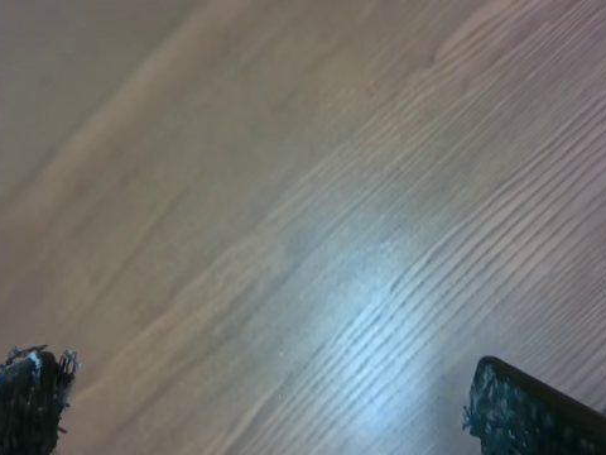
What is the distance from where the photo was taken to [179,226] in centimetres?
54.6

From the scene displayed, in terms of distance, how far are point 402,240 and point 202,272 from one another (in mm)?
247

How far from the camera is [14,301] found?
60.4 centimetres

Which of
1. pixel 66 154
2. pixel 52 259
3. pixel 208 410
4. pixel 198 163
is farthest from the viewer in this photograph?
pixel 66 154

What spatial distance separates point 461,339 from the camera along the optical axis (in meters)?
0.407

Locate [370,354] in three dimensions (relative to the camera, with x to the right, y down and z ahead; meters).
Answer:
(0.069, 0.131, 0.428)

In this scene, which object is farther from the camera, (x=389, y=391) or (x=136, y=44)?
(x=136, y=44)

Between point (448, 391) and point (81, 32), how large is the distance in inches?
26.17

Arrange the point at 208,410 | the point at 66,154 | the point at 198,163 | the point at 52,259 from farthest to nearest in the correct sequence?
the point at 66,154 → the point at 52,259 → the point at 198,163 → the point at 208,410

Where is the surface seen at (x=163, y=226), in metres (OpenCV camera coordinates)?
(-0.193, -0.001, 0.555)

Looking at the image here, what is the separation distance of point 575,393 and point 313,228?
29.0cm

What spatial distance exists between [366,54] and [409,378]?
1.275 ft

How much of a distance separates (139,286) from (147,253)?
45mm

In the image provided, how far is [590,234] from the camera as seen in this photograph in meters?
0.400

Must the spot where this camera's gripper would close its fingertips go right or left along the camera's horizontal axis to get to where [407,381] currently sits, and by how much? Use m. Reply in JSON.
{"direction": "right", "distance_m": 0.109}

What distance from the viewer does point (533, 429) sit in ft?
0.256

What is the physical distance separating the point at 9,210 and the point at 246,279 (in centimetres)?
48.0

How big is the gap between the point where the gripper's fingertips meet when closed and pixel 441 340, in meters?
0.356

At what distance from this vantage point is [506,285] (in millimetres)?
409

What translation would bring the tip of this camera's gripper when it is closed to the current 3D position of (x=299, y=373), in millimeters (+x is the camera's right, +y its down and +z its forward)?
(3, 123, 349)

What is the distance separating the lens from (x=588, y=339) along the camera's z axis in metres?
0.378

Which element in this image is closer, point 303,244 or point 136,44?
point 303,244

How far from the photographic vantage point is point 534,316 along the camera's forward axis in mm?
395

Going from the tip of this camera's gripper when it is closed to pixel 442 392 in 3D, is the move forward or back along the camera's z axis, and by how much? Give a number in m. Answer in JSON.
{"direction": "forward", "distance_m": 0.305}

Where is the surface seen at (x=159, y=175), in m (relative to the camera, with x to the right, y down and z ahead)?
(-0.209, -0.076, 0.582)

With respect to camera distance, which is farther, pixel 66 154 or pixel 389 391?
pixel 66 154

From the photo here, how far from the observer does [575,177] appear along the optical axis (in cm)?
41.7
